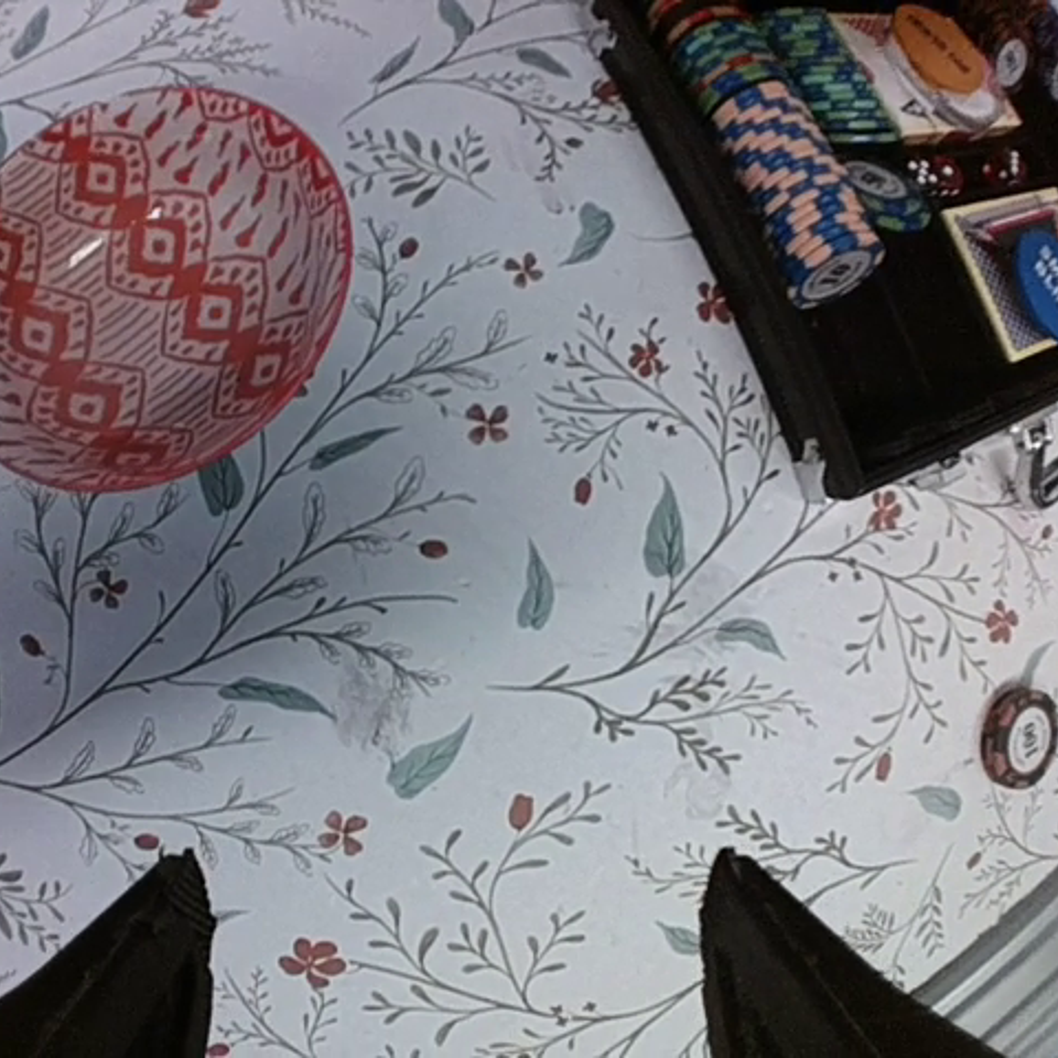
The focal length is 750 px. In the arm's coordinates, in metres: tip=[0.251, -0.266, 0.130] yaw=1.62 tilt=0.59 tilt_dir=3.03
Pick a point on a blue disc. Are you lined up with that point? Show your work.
Blue disc: pixel (1056, 285)
Spot straight below the gripper: (412, 749)
Gap right in the image ≈ 0.243 m
Gap up in the image ≈ 0.155 m
Image right, in the arm's axes = (cos(yaw), sin(yaw)) = (cos(1.62), sin(1.62)) = (-0.049, 0.999)
Image up, in the arm's axes = (-sin(yaw), cos(yaw)) = (-0.999, -0.049)
Move = gap right × image right + gap up × image up = 0.243 × (-0.049, 0.999) + 0.155 × (-0.999, -0.049) = (-0.167, 0.235) m
Goal = tip + move = (0.251, -0.266) + (-0.167, 0.235) = (0.084, -0.031) m
Distance to move = √((-0.167)² + 0.235²) = 0.288 m
Lined up (within 0.02 m)? 0.288 ≥ 0.02, so no
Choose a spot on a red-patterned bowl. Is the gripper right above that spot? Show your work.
Red-patterned bowl: pixel (148, 265)
Spot straight below the gripper: (412, 749)
Gap right in the image ≈ -0.086 m
Gap up in the image ≈ 0.147 m
Image right, in the arm's axes = (cos(yaw), sin(yaw)) = (cos(1.62), sin(1.62)) = (-0.049, 0.999)
Image up, in the arm's axes = (-sin(yaw), cos(yaw)) = (-0.999, -0.049)
Move = gap right × image right + gap up × image up = -0.086 × (-0.049, 0.999) + 0.147 × (-0.999, -0.049) = (-0.143, -0.093) m
Goal = tip + move = (0.251, -0.266) + (-0.143, -0.093) = (0.108, -0.359) m
Distance to move = √((-0.143)² + (-0.093)²) = 0.171 m
Lined up (within 0.02 m)? 0.171 ≥ 0.02, so no
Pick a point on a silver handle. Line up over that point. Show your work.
Silver handle: pixel (1041, 483)
Spot straight below the gripper: (412, 749)
Gap right in the image ≈ 0.239 m
Gap up in the image ≈ 0.081 m
Image right, in the arm's axes = (cos(yaw), sin(yaw)) = (cos(1.62), sin(1.62)) = (-0.049, 0.999)
Image up, in the arm's axes = (-sin(yaw), cos(yaw)) = (-0.999, -0.049)
Move = gap right × image right + gap up × image up = 0.239 × (-0.049, 0.999) + 0.081 × (-0.999, -0.049) = (-0.093, 0.235) m
Goal = tip + move = (0.251, -0.266) + (-0.093, 0.235) = (0.158, -0.031) m
Distance to move = √((-0.093)² + 0.235²) = 0.253 m
Lined up to begin with (within 0.02 m)? 0.253 ≥ 0.02, so no
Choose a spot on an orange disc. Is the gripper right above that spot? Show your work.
Orange disc: pixel (933, 42)
Spot straight below the gripper: (412, 749)
Gap right in the image ≈ 0.212 m
Gap up in the image ≈ 0.267 m
Image right, in the arm's axes = (cos(yaw), sin(yaw)) = (cos(1.62), sin(1.62)) = (-0.049, 0.999)
Image up, in the arm's axes = (-sin(yaw), cos(yaw)) = (-0.999, -0.049)
Move = gap right × image right + gap up × image up = 0.212 × (-0.049, 0.999) + 0.267 × (-0.999, -0.049) = (-0.277, 0.199) m
Goal = tip + move = (0.251, -0.266) + (-0.277, 0.199) = (-0.026, -0.067) m
Distance to move = √((-0.277)² + 0.199²) = 0.341 m
Lined up (within 0.02 m)? 0.341 ≥ 0.02, so no
